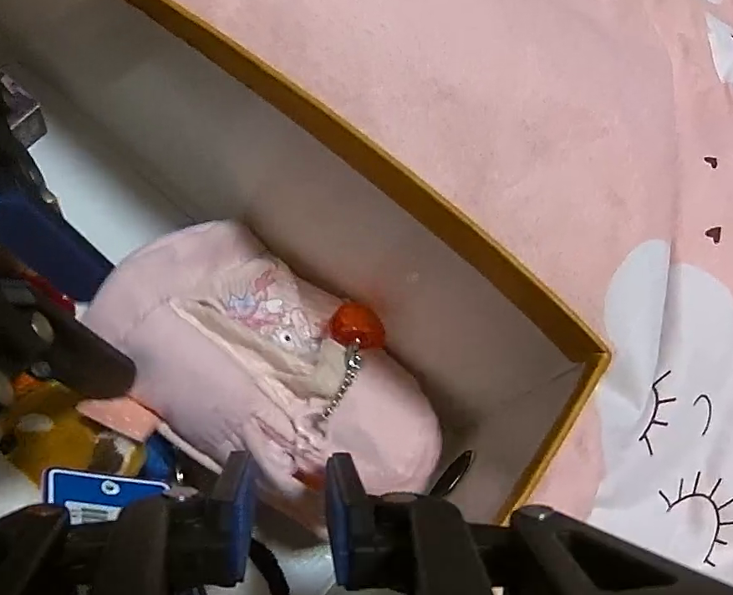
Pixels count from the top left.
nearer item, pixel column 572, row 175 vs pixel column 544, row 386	pixel column 544, row 386
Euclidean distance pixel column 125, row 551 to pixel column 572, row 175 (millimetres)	265
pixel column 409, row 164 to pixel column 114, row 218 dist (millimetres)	128
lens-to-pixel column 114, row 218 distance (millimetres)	249
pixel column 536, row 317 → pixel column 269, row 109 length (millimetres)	99
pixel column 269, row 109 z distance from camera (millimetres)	180
